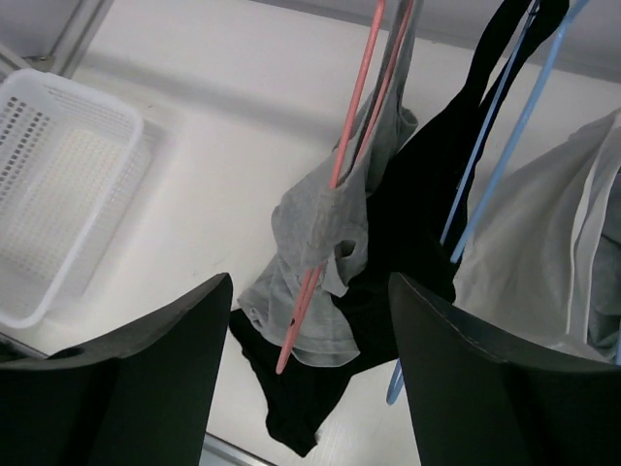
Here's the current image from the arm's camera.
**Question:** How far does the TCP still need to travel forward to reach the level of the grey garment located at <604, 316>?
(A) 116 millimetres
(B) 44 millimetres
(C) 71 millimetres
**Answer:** A

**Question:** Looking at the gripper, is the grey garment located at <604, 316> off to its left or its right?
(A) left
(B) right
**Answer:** B

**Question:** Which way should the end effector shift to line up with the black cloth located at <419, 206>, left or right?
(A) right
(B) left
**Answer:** A

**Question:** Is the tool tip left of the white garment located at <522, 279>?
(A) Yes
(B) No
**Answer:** A

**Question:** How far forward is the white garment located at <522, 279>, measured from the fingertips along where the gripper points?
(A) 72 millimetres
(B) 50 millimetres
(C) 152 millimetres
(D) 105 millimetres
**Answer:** C

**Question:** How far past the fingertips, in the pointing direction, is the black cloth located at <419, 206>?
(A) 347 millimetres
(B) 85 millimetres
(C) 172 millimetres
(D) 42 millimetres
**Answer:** C

